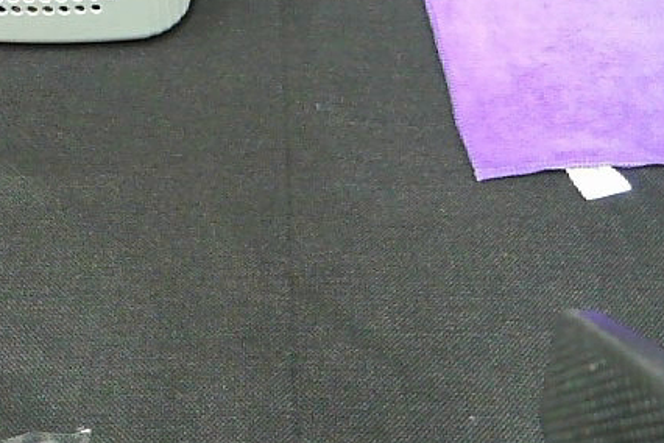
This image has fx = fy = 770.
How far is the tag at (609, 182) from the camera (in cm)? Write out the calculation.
Actual size ≈ 2.7 cm
Edges: (575, 184), (628, 181)
Size in the image = √((628 − 575)² + (184 − 181)²) = 53 px
Depth = focal length × actual size / size in the image = 770 × 2.7 / 53 = 39.2 cm
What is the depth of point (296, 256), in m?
0.367
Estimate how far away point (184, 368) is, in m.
0.332
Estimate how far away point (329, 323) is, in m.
0.345
